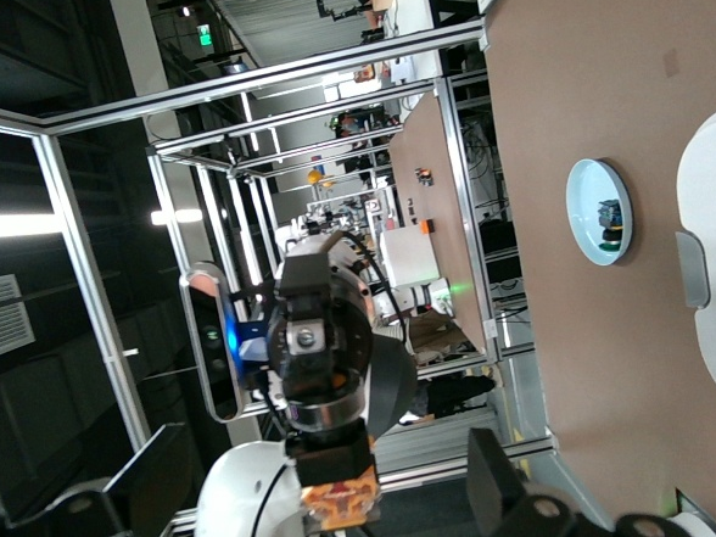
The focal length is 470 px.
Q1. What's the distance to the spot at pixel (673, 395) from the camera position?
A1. Around 70.6 centimetres.

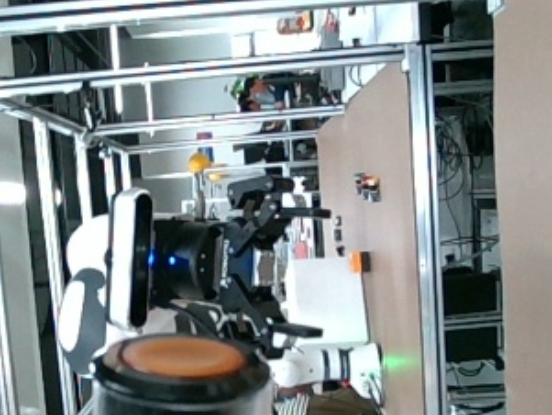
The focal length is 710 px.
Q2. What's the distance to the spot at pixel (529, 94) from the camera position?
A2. Around 113.9 centimetres.

